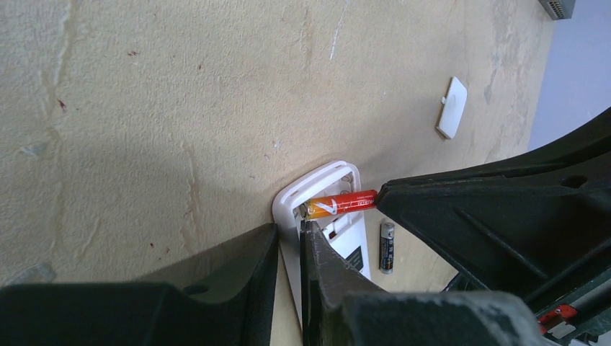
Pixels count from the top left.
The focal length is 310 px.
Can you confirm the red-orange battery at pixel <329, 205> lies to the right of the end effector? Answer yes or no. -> yes
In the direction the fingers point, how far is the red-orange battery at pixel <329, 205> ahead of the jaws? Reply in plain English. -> In the gripper's forward direction, the gap from the tips to the red-orange battery at pixel <329, 205> measures 1.2 centimeters.
